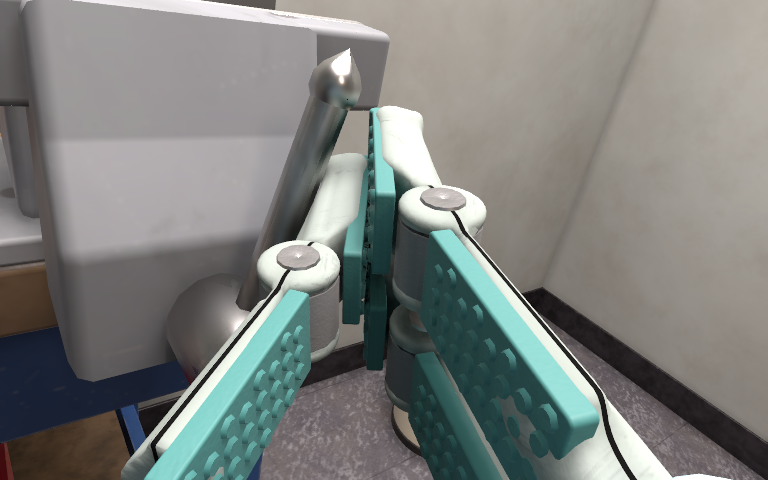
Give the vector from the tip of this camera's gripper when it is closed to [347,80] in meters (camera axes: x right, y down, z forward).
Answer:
(-0.004, -0.029, -0.013)

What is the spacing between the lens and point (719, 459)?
149.2 centimetres

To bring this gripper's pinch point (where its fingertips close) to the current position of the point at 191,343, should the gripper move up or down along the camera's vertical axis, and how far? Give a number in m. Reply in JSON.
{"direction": "down", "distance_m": 0.033}

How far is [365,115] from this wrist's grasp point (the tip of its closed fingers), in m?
1.026

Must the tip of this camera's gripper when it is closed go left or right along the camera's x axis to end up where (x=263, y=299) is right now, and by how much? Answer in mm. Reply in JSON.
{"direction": "left", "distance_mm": 18}

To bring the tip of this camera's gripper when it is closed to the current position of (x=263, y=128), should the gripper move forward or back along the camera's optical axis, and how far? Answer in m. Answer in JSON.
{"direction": "forward", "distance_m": 0.022}

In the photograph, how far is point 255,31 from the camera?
0.146 meters

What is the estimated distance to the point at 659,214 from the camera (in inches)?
62.85

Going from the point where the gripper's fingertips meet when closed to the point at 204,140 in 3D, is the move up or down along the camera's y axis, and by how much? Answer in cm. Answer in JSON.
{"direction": "up", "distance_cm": 2.0}

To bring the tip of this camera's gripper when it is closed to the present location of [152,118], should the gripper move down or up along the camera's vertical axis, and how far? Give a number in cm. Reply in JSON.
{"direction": "up", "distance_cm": 2.4}

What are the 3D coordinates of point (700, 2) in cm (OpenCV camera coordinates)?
(86.6, -65.0, 143.1)

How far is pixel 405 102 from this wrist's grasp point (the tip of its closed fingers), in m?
1.082

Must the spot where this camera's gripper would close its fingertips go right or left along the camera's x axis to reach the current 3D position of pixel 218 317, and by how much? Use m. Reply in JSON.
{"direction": "left", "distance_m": 0.038}

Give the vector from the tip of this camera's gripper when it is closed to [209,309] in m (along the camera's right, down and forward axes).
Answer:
(-0.042, 0.025, 0.006)

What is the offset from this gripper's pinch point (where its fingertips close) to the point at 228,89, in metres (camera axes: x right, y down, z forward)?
(-0.039, -0.035, 0.014)

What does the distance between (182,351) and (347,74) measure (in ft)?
0.266

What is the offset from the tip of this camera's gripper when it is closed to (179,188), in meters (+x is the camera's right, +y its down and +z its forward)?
(-0.051, -0.007, 0.009)

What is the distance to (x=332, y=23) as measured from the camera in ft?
0.579
